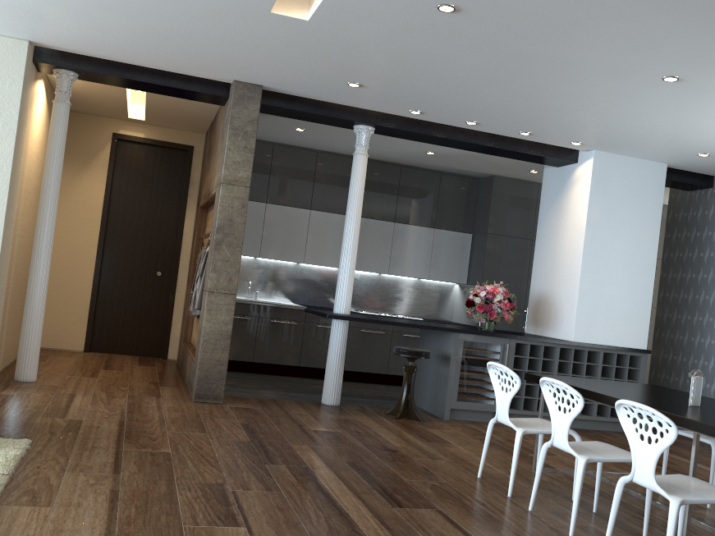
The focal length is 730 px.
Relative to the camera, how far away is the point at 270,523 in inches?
142

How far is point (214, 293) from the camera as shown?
6.68m

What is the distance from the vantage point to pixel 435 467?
5274mm

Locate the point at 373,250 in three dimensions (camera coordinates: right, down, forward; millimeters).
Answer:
(222, -235, 9956)

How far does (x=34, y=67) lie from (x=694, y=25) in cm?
549

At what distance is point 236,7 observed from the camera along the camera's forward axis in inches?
193

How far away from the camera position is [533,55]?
17.0 feet

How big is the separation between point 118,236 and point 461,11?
6.17 m

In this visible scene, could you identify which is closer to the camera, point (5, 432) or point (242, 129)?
point (5, 432)

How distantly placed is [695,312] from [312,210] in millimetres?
4864

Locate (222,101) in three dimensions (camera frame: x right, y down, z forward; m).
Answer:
(-1.33, -1.65, 7.18)

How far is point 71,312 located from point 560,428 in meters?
6.77

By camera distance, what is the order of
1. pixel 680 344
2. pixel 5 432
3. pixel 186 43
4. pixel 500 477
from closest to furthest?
pixel 5 432 < pixel 500 477 < pixel 186 43 < pixel 680 344

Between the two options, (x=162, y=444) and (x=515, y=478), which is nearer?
(x=162, y=444)

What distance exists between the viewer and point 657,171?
809 centimetres

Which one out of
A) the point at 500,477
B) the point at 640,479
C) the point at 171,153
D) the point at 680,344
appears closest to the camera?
the point at 640,479

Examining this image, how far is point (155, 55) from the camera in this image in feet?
20.4

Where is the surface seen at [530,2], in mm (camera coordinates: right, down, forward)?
(1013, -1553, 4293)

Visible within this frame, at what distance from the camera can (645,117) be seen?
21.0 feet

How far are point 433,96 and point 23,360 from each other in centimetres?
442

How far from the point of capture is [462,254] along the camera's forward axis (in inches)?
407

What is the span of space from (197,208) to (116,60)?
303cm

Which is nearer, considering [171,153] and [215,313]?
[215,313]
